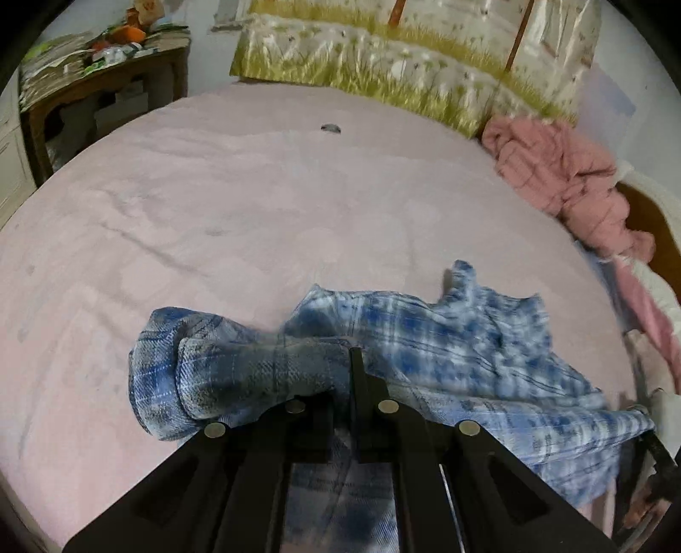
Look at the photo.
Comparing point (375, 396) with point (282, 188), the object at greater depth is point (282, 188).
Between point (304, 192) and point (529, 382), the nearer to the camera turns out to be point (529, 382).
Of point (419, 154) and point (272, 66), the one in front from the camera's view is point (419, 154).
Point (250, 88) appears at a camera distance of 75.8 centimetres.
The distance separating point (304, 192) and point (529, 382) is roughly 41.1 centimetres.
